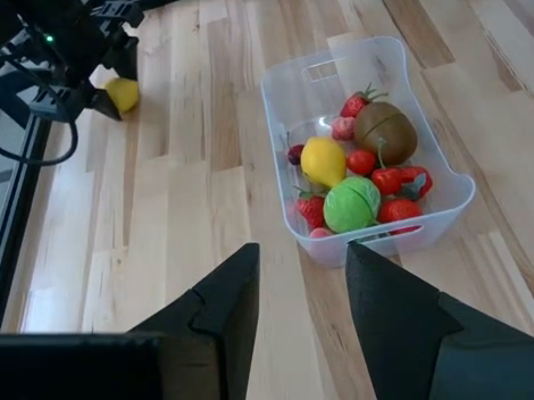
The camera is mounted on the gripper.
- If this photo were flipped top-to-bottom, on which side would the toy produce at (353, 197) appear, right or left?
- Right
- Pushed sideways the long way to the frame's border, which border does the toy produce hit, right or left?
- Left
